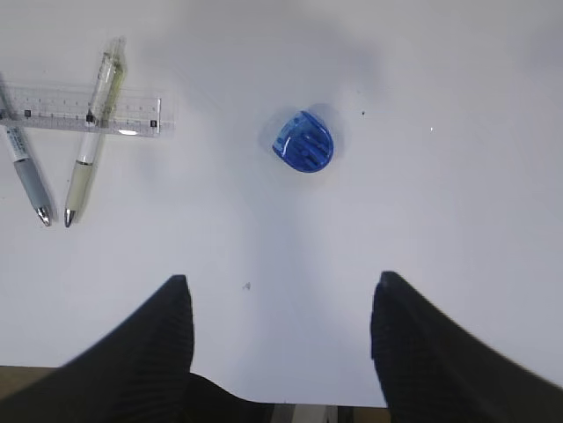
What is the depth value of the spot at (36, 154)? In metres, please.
0.345 m

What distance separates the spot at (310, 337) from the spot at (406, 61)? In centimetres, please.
21.5 cm

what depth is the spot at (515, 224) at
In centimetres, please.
30.2 cm

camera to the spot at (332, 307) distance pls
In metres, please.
0.330 m

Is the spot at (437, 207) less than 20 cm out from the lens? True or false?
false

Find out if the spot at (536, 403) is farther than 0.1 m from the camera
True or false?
false

